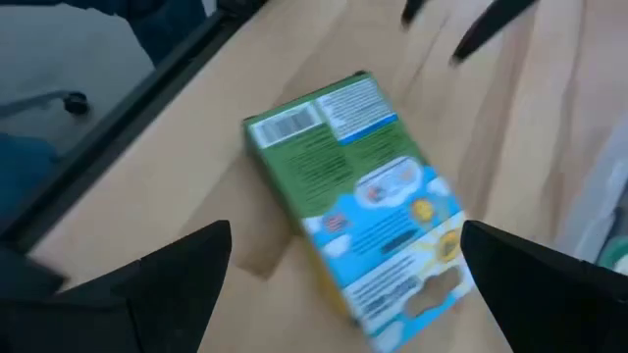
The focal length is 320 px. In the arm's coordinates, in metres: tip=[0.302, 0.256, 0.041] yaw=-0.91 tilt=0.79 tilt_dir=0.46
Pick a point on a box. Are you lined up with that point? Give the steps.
Box: pixel (374, 209)
Going straight down, the gripper lands at: (329, 245)
Error right in the picture ≈ 0.020 m
Error up in the picture ≈ 0.017 m
Picture right, in the arm's axes = (cos(yaw), sin(yaw)) = (cos(-0.91), sin(-0.91)) = (0.614, -0.790)
Picture up, in the arm's axes = (-sin(yaw), cos(yaw)) = (0.790, 0.614)
Move = error right × picture right + error up × picture up = 0.020 × (0.614, -0.790) + 0.017 × (0.790, 0.614) = (0.026, -0.005) m
Goal = tip + move = (0.302, 0.256) + (0.026, -0.005) = (0.328, 0.251) m
Distance to move = √(0.026² + (-0.005)²) = 0.026 m
Lined up (within 0.02 m)? 0.026 ≥ 0.02, so no
